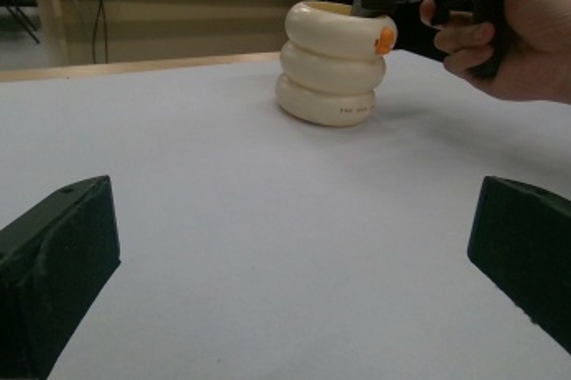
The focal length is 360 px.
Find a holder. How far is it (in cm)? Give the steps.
Position in the image: (333, 63)
Edges: (281, 49), (382, 80)
Span in the image = √((382 − 281)² + (80 − 49)²) = 106 px
Physical span ≈ 9.8 cm
Distance from the camera = focal length × physical span / span in the image = 360 × 9.8 / 106 = 33.3 cm
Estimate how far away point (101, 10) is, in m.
1.358
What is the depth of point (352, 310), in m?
0.173
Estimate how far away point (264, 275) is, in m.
0.185
